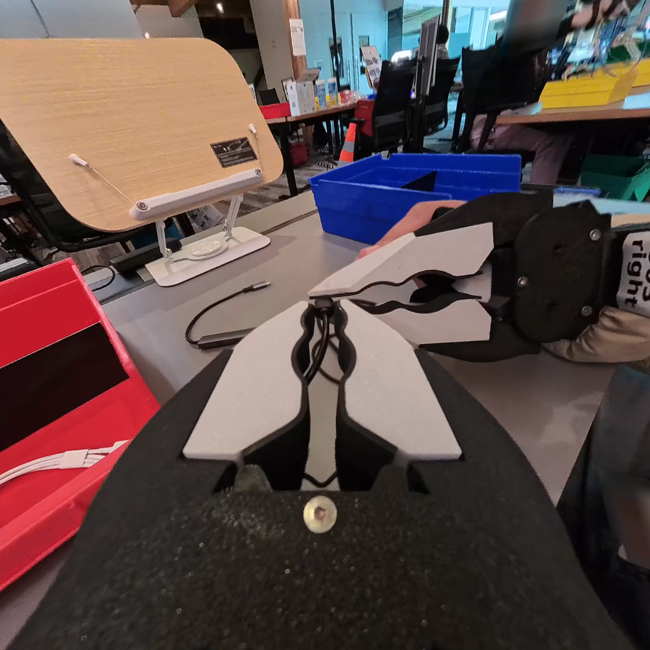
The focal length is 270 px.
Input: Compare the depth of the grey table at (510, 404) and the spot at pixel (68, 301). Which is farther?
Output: The spot at pixel (68, 301) is further away.
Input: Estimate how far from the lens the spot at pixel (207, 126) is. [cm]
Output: 43.9 centimeters from the camera.
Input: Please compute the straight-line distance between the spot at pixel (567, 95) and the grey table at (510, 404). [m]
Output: About 1.835 meters.
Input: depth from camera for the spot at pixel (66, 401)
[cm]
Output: Estimated at 27.3 centimeters.
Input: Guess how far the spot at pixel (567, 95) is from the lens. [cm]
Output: I'd estimate 127.7 centimeters.
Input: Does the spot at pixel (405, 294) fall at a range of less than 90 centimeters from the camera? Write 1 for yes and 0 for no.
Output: 1
